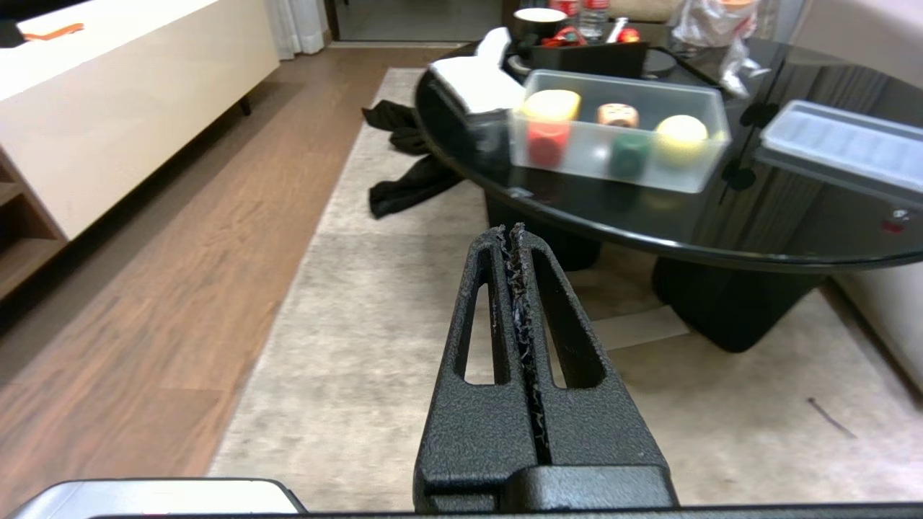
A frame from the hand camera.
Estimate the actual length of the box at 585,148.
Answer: 26 cm
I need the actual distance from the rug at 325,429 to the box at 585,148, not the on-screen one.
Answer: 61 cm
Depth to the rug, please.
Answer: 80 cm
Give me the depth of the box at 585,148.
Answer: 59 cm
